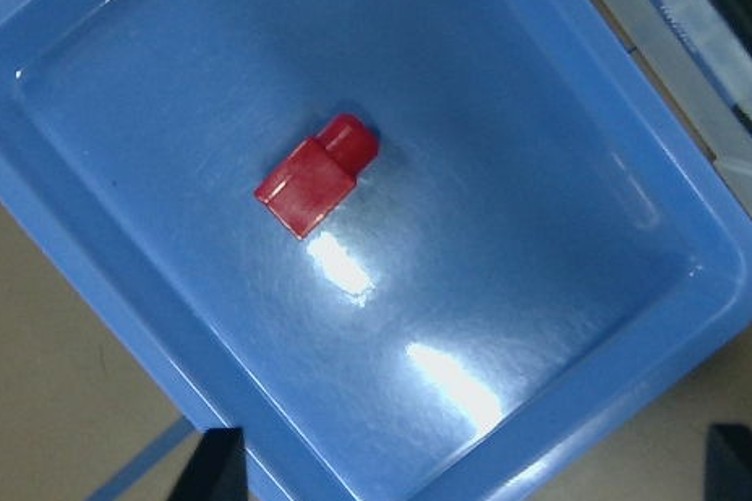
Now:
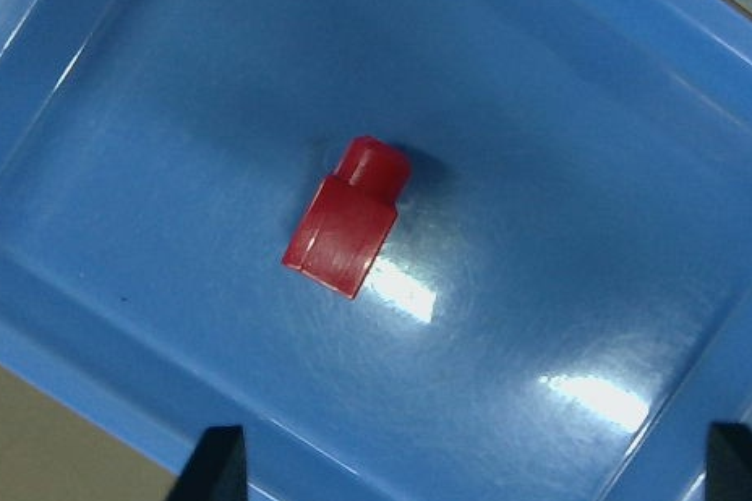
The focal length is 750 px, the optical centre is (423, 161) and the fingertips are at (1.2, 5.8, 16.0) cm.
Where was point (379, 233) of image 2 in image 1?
[337, 195]
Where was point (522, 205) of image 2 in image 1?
[459, 209]
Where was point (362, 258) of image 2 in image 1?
[317, 211]
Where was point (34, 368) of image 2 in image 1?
[28, 215]
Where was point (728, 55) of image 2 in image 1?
[655, 145]
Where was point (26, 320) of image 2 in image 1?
[33, 175]
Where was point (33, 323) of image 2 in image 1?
[37, 179]
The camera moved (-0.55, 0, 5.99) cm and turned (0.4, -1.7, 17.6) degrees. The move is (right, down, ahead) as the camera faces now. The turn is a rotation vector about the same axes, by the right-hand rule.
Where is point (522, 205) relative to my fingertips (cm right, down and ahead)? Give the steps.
Same point in image 1: (459, 209)
Lens distortion: small
Corrected for the turn = (459, 209) rotated by (-0.4, 1.7, -17.6) degrees = (495, 198)
Shift in x = 495 − 522 = -27 px
Pixels from centre = 495 − 423 = 72 px
Depth = (focal length × move right − pixels from centre × move ahead) / shift = (750 × (-0.55) − 72 × 5.99) / (-27) = (-412.5 − 431.28) / (-27) = -843.78 / (-27) = 31.3 cm
Right of the camera = (x − centre x) × depth / focal length = (522 − 423) × 31.3 / 750 = 4.1 cm
Down from the camera = (y − centre y) × depth / focal length = (205 − 161) × 31.3 / 750 = 1.8 cm
Offset = (right, down, depth) − fingertips = (4.1, 1.8, 31.3) − (1.2, 5.8, 16.0) = (2.9, -4.0, 15.3) cm
Between the fingers? no
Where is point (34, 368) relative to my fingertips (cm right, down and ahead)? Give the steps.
Same point in image 1: (28, 215)
Lens distortion: small
Corrected for the turn = (28, 215) rotated by (-0.4, 1.7, -17.6) degrees = (90, 331)
Shift in x = 90 − 34 = 56 px
Pixels from centre = 90 − 423 = -333 px
Depth = (focal length × move right − pixels from centre × move ahead) / shift = (750 × (-0.55) − (-333) × 5.99) / 56 = (-412.5 − (-1994.67)) / 56 = 1582.17 / 56 = 28.3 cm
Right of the camera = (x − centre x) × depth / focal length = (34 − 423) × 28.3 / 750 = -14.7 cm
Down from the camera = (y − centre y) × depth / focal length = (368 − 161) × 28.3 / 750 = 7.8 cm
Offset = (right, down, depth) − fingertips = (-14.7, 7.8, 28.3) − (1.2, 5.8, 16.0) = (-15.9, 2.0, 12.3) cm
Between the fingers? no
